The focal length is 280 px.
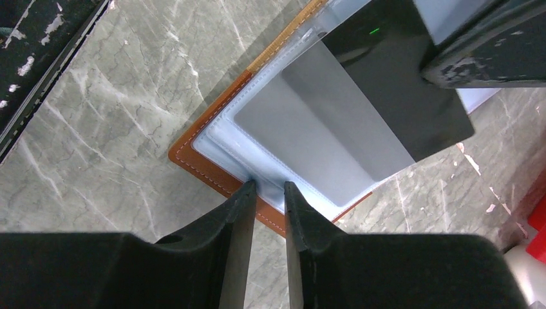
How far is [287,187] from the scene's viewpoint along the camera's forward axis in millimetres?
134

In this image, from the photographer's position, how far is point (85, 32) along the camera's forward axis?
4.29 inches

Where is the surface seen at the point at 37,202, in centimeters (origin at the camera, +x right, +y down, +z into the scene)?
(-11.7, 2.4, 13.4)

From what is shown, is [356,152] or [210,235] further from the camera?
[356,152]

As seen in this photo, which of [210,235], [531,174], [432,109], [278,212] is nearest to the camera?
[210,235]

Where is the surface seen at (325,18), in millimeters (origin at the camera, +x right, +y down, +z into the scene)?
(21, -59, 121)

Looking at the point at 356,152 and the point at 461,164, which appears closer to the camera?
the point at 356,152

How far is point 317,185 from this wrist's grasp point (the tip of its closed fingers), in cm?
2.7

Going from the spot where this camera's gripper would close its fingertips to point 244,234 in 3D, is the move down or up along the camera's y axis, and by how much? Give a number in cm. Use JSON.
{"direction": "down", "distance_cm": 1.9}

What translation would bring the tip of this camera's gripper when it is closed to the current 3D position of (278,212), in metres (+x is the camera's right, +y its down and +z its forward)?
(0.006, 0.016, 0.013)

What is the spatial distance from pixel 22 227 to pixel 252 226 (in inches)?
4.53

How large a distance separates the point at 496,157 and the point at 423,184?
5.3 cm

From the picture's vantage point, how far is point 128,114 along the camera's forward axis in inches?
4.93

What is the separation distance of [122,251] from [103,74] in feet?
0.350

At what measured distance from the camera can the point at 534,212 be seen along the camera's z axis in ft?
0.700

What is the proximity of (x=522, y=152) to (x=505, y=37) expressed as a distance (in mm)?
141

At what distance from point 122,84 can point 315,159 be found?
0.313 ft

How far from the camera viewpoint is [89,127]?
0.407 feet

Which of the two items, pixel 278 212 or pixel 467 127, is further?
pixel 278 212

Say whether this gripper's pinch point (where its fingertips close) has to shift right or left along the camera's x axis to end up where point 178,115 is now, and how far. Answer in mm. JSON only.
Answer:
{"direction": "left", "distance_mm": 41}

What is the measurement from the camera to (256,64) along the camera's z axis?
12.5cm

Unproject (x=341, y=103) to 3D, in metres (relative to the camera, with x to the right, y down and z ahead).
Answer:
(0.029, -0.022, 0.125)

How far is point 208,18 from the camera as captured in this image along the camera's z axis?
11.5 cm

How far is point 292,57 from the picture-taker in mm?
117

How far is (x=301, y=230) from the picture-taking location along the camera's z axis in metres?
0.083

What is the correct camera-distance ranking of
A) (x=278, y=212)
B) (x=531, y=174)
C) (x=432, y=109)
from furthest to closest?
(x=531, y=174)
(x=278, y=212)
(x=432, y=109)
